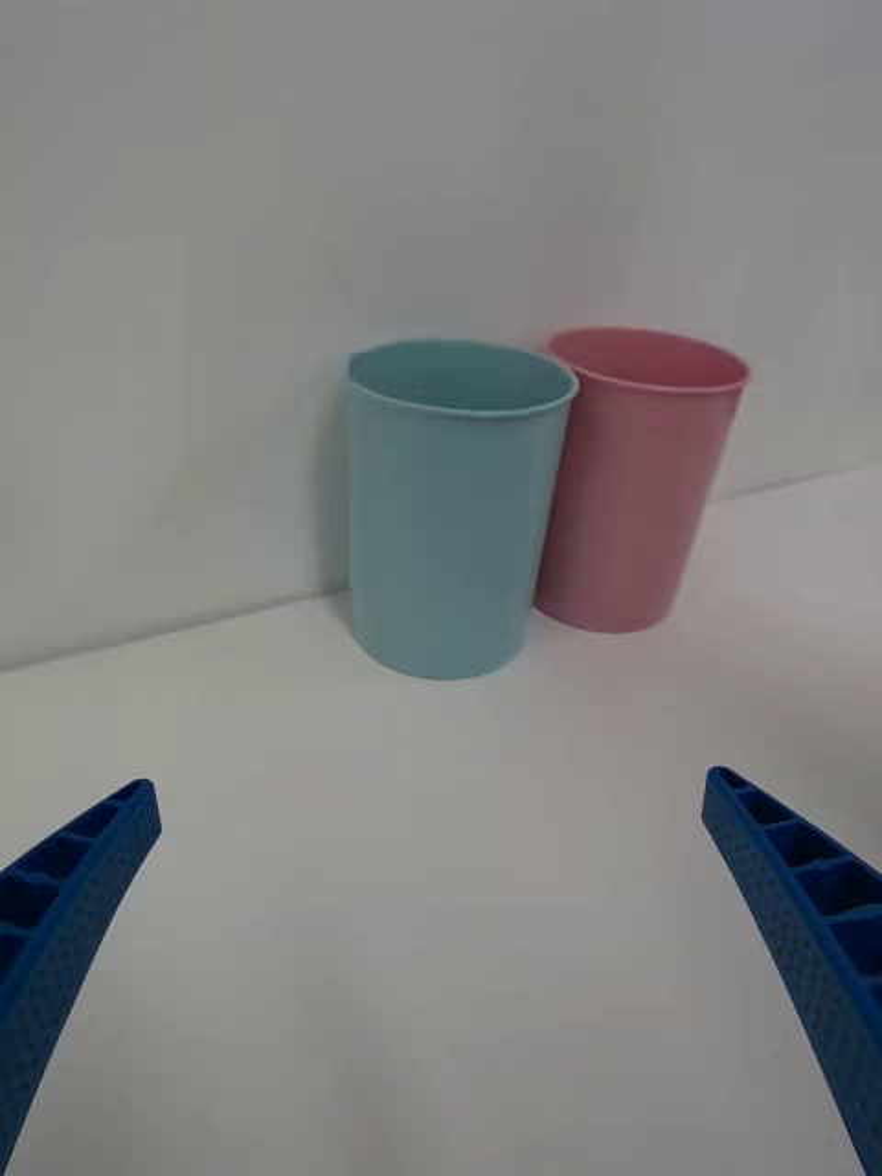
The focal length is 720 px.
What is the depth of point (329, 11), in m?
0.42
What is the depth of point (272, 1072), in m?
0.31
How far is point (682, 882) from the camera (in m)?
0.40
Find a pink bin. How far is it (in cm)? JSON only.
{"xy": [644, 438], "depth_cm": 50.2}
